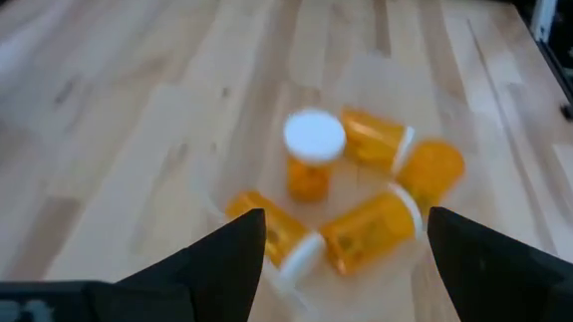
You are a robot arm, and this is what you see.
The bottle near <364, 234> is roughly 4.0 centimetres across.
Judging from the image, the bottle near <364, 234> is about 7.6 centimetres long.
The estimated width of the white cap near <313, 129> is 4.5 centimetres.
Looking through the camera, the bottle near <364, 234> is about 22.8 centimetres away.
